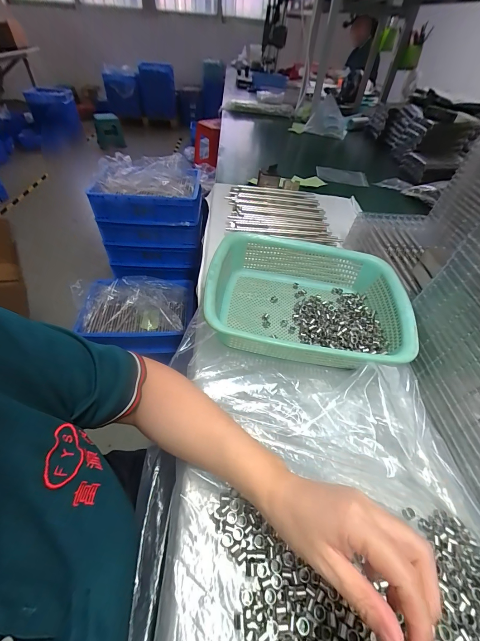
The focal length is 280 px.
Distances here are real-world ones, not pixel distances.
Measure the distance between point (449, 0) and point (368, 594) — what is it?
147.5cm

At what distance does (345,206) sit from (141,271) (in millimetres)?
887

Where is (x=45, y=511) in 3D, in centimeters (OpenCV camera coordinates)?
(-13.7, 13.4, 19.5)

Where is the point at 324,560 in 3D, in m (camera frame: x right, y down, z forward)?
(0.058, 0.166, 0.193)

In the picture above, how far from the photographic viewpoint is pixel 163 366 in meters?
0.35

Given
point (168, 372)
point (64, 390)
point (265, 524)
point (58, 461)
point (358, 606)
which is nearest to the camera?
point (358, 606)

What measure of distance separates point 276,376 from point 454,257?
0.28 m

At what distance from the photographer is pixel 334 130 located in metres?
1.36

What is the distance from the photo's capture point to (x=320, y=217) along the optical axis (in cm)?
70.8

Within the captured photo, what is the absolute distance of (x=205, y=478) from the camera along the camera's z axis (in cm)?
30.0

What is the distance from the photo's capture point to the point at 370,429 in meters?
0.34

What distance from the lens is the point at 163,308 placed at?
1.06 m

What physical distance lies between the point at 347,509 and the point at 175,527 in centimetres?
16.9

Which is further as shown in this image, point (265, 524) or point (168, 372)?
point (168, 372)

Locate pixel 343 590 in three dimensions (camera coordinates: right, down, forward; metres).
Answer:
(0.068, 0.177, 0.182)

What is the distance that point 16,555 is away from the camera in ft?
0.55

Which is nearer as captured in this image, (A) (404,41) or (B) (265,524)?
(B) (265,524)

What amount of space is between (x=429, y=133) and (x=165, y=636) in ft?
4.69

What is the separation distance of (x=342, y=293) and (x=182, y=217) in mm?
777

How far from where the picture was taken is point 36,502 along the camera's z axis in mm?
192

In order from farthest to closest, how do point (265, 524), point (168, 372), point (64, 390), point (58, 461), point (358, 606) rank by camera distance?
point (168, 372), point (265, 524), point (64, 390), point (58, 461), point (358, 606)

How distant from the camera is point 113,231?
1122 mm

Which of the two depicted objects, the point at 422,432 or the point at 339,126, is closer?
the point at 422,432
